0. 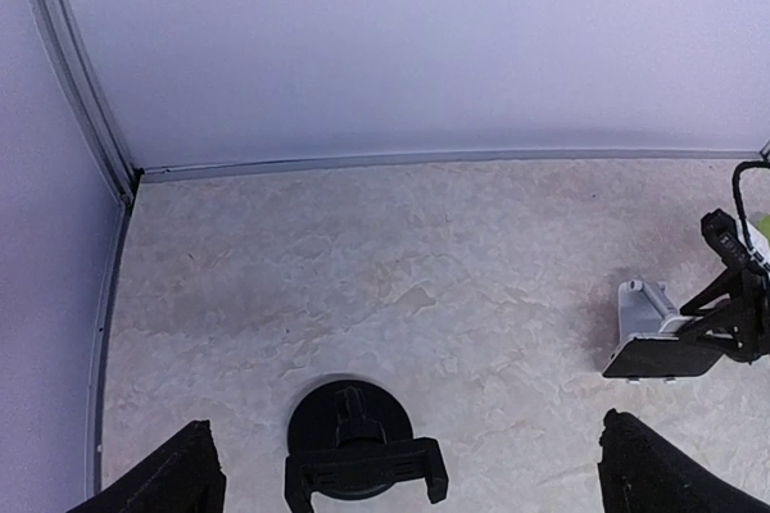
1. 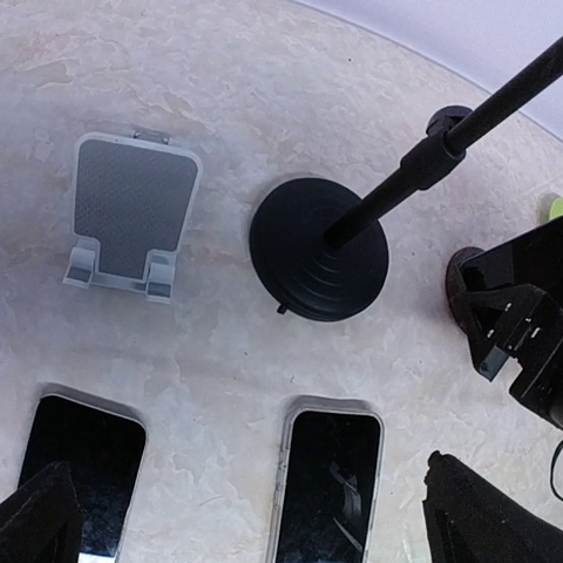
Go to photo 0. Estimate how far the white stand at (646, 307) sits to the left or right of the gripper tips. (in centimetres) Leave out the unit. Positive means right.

+25.3

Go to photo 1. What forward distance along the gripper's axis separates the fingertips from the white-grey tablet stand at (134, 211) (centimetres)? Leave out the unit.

14.4

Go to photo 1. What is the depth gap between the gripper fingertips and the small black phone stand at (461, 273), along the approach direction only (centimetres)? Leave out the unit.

22.5

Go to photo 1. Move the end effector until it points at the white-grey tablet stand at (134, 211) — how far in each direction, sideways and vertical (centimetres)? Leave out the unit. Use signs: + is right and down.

[-6.0, -2.8]

